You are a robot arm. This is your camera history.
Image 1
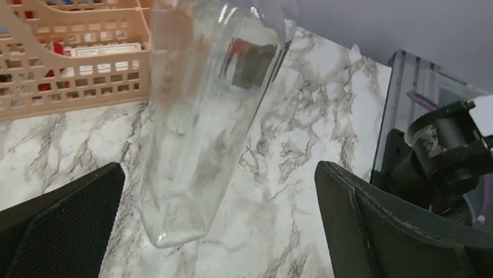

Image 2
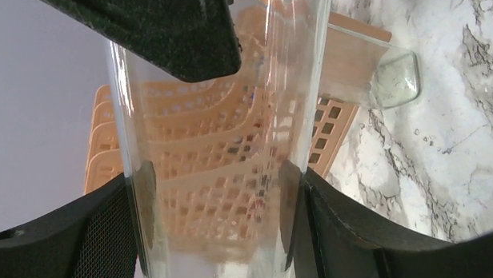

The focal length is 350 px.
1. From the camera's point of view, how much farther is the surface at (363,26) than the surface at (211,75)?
around 0.287 m
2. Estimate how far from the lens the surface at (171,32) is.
around 0.065 m
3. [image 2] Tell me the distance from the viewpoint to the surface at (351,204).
around 0.099 m
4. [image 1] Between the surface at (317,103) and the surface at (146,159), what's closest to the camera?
the surface at (146,159)
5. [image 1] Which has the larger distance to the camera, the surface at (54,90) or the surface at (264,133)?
the surface at (264,133)
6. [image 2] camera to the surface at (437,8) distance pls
around 0.327 m
